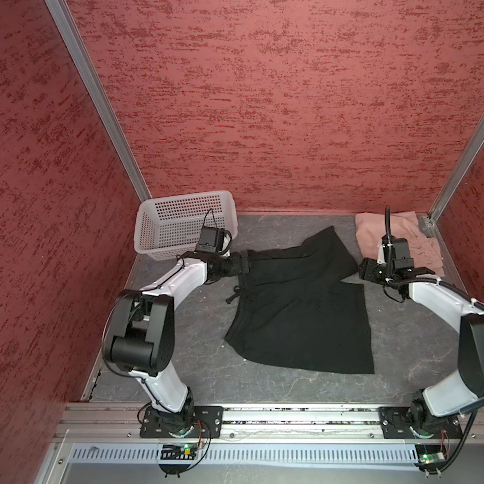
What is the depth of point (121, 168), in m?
1.047
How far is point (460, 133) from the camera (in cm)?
99.2
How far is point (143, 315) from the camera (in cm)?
52.2
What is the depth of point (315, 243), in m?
1.114
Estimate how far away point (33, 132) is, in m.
0.663
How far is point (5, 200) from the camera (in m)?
0.600
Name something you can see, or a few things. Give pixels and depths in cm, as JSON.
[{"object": "black shorts", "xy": [299, 304], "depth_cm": 94.5}, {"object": "white plastic basket", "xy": [167, 226], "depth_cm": 118.4}]
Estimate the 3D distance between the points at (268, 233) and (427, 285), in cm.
67.8
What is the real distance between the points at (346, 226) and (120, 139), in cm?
87.8
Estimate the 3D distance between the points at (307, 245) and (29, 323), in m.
0.822
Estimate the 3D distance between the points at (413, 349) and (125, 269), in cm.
101.1
